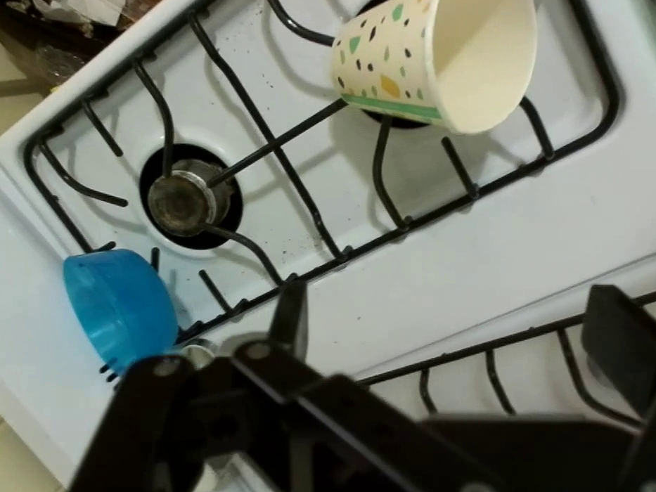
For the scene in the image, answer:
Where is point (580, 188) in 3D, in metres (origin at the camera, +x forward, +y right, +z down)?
(0.378, 0.188, -0.043)

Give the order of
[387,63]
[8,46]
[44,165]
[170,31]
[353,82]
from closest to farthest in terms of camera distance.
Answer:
[387,63]
[353,82]
[170,31]
[44,165]
[8,46]

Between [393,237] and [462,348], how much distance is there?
0.371 feet

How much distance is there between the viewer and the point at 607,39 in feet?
1.102

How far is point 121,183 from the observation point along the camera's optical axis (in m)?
0.494

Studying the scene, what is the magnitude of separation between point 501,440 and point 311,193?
374mm

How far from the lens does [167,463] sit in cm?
8.9

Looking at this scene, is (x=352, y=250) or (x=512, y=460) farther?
(x=352, y=250)

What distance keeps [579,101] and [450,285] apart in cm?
17.1

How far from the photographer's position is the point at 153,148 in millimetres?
471

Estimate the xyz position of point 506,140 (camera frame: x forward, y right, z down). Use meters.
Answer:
(0.391, 0.137, -0.081)

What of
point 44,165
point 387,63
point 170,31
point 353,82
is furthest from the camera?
point 44,165

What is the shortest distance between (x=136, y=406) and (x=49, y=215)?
18.35 inches

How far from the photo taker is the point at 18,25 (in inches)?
22.81

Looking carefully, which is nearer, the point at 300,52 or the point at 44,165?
the point at 300,52

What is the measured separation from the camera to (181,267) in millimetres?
513

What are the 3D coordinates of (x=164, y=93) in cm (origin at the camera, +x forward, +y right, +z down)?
(45.0, -14.0, -13.1)

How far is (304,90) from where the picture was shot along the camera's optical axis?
1.379 ft

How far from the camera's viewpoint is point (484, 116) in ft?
0.953

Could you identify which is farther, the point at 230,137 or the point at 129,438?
the point at 230,137

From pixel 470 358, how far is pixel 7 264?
41.5 cm

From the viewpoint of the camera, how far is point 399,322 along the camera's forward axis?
0.454m

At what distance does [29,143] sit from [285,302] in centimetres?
43.2
